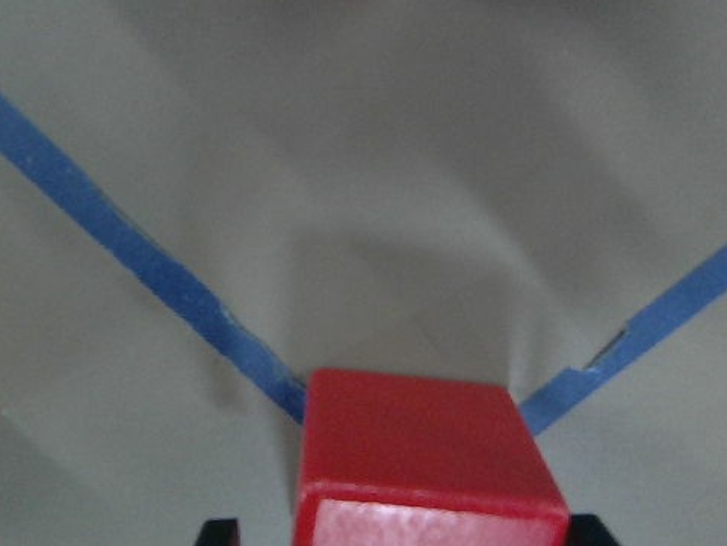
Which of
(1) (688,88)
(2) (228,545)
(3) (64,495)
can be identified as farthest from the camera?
(3) (64,495)

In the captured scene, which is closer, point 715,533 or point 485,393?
point 485,393

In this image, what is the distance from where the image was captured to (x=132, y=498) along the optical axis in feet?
0.59

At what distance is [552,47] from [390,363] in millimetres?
79

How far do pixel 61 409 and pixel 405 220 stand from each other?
0.316 feet

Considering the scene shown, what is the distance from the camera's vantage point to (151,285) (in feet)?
0.53

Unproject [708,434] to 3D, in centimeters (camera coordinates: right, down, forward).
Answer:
(8.7, 4.1, 17.9)

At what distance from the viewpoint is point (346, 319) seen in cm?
16.6

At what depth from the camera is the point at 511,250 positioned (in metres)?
0.16

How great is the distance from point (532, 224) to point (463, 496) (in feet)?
0.21

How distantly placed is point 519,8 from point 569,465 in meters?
0.11

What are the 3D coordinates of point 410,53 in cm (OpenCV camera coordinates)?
(1.0, -4.5, 14.7)

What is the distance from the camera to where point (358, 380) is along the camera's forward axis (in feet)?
0.54

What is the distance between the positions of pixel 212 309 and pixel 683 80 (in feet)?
0.38

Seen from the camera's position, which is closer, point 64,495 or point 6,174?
point 6,174

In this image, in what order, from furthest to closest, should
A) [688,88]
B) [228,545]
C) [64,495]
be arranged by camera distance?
1. [64,495]
2. [688,88]
3. [228,545]

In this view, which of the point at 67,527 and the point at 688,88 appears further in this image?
the point at 67,527

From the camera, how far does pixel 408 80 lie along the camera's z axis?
14.9 cm

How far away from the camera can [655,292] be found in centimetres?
16.6

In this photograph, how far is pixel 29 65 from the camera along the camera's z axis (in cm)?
14.5

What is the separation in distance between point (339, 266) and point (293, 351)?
2.4 centimetres

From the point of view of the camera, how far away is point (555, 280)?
16.4cm

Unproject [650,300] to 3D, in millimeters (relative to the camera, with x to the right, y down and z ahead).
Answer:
(67, 6, 166)
